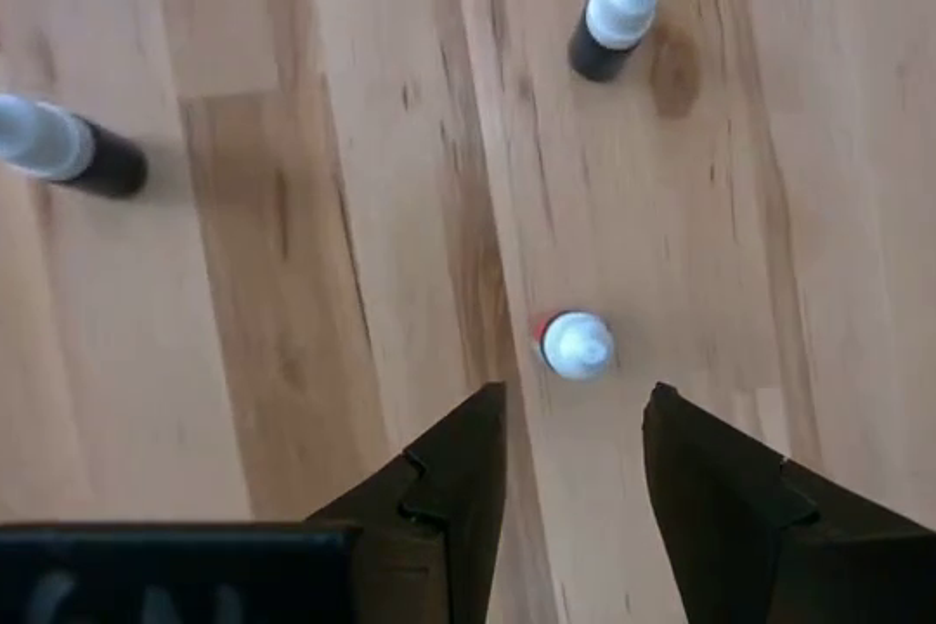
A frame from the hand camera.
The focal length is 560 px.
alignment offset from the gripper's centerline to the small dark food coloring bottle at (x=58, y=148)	12.4 cm to the left, 4.8 cm up
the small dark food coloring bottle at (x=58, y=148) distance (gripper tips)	13.9 cm
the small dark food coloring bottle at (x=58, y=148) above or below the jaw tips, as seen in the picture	above
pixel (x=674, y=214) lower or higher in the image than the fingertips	higher
